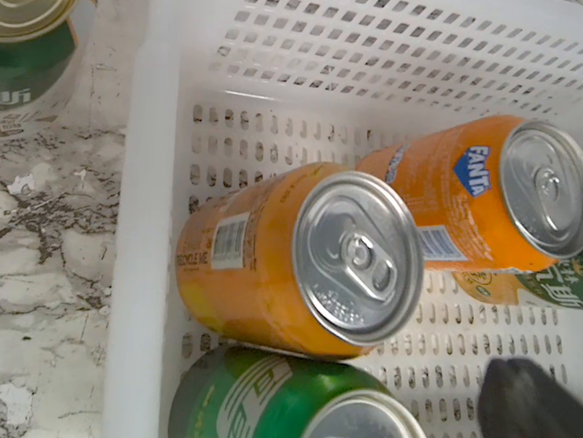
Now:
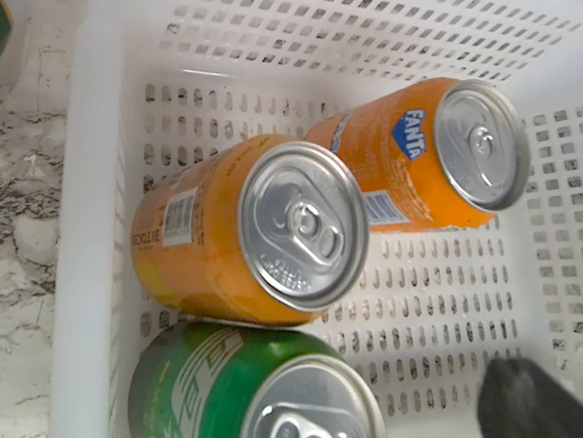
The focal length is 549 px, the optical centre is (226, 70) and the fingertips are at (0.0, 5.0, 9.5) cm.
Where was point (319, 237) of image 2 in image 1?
[373, 270]
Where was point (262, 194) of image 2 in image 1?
[316, 223]
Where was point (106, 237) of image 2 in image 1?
[161, 257]
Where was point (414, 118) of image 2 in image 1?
[477, 154]
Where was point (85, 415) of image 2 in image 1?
[137, 435]
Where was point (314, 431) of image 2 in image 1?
out of view
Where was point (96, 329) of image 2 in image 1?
[150, 349]
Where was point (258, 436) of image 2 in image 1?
out of view
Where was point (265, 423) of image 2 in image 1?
out of view
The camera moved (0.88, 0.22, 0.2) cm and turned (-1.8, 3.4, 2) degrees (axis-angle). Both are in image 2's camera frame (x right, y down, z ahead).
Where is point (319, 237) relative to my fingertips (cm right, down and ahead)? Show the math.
In image 1: (373, 270)
Lens distortion: small
With the camera's turn undone = (373, 270) rotated by (1.8, -3.4, -2) degrees = (344, 243)
Shift in x = 344 - 319 = 25 px
Pixels from centre = 344 - 226 = 118 px
Depth = (focal length * move right - pixels from centre * move ahead) / shift = (549 * 0.88 - 118 * 0.2) / 25 = (483.12 - 23.6) / 25 = 459.52 / 25 = 18.4 cm
Right of the camera: about 3.1 cm
Down from the camera: about 5.2 cm
Offset = (right, down, depth) - fingertips = (3.1, 5.2, 18.4) - (0.0, 5.0, 9.5) = (3.1, 0.2, 8.9) cm
If I closed now, would that point be between the fingertips? no
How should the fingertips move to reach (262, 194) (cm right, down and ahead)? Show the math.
In image 1: (316, 223)
Lens distortion: small
With the camera's turn undone = (316, 223) rotated by (1.8, -3.4, -2) degrees = (287, 201)
Shift in x = 287 - 262 = 25 px
Pixels from centre = 287 - 226 = 61 px
Depth = (focal length * move right - pixels from centre * move ahead) / shift = (549 * 0.88 - 61 * 0.2) / 25 = (483.12 - 12.2) / 25 = 470.92 / 25 = 18.8 cm
Right of the camera: about 1.2 cm
Down from the camera: about 4.0 cm
Offset = (right, down, depth) - fingertips = (1.2, 4.0, 18.8) - (0.0, 5.0, 9.5) = (1.2, -1.0, 9.3) cm
If I closed now, would that point be between the fingertips? no
